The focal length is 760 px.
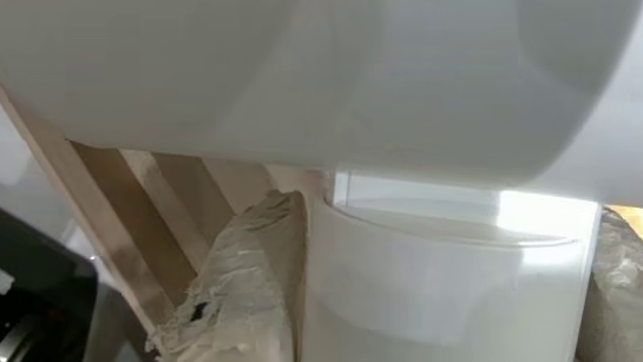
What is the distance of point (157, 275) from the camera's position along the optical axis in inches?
18.59

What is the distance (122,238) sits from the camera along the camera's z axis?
0.475 metres

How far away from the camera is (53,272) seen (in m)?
0.689

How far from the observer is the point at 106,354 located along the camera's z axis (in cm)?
68.3

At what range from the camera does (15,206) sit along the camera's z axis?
69.1 cm

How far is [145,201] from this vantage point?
1.725 feet

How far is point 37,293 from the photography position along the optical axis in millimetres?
691

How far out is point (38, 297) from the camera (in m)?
0.694

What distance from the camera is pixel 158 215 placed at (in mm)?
528
